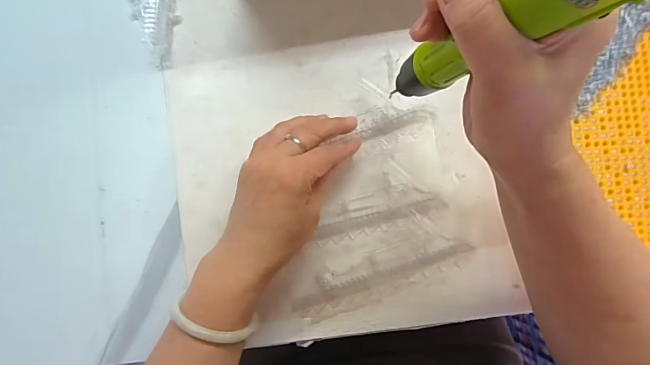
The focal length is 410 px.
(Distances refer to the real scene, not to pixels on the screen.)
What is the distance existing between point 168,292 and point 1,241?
18.9cm

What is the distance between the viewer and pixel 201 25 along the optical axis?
0.397m

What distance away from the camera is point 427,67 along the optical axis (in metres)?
0.272

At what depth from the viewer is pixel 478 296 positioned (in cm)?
36.7

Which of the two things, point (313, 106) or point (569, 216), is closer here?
point (569, 216)

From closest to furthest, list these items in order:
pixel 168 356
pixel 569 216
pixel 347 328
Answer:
pixel 569 216 < pixel 168 356 < pixel 347 328

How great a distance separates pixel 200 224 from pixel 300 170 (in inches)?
5.00

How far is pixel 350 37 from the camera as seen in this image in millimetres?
400

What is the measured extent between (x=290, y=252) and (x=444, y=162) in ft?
0.556

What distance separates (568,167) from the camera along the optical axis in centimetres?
24.3

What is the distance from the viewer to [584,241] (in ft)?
0.816

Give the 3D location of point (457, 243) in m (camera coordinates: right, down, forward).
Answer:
(0.116, 0.054, 0.369)

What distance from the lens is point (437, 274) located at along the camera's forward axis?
369mm

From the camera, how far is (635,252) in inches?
10.04

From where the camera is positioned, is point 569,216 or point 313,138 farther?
point 313,138

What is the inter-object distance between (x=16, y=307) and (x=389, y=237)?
0.373m

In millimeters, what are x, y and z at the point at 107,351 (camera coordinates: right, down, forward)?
(-203, 158, 354)

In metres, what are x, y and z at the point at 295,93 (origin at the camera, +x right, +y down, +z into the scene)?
(-0.029, -0.084, 0.392)

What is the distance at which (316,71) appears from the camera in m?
0.394

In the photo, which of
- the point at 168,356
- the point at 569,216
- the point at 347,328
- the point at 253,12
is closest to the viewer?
the point at 569,216

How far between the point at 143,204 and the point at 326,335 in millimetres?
211

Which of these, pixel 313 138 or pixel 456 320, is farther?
pixel 456 320

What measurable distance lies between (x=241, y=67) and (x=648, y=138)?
364mm
